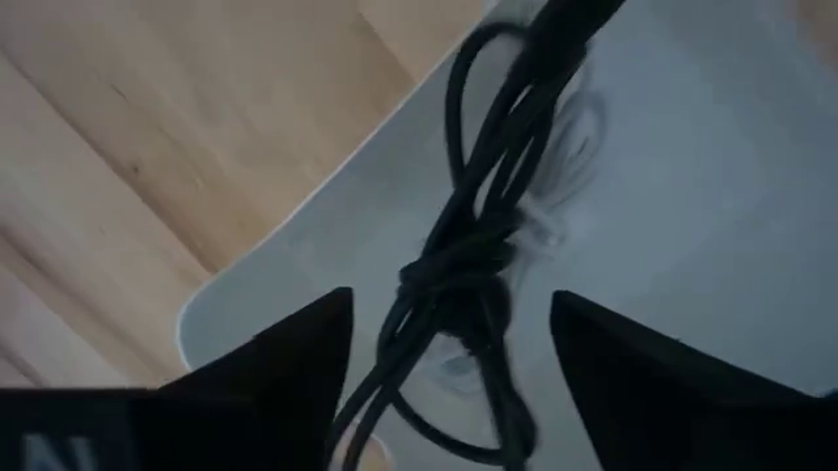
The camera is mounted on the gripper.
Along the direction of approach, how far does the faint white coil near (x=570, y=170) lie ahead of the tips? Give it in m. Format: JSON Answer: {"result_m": 0.084}
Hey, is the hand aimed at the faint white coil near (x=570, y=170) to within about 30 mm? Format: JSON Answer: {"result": false}
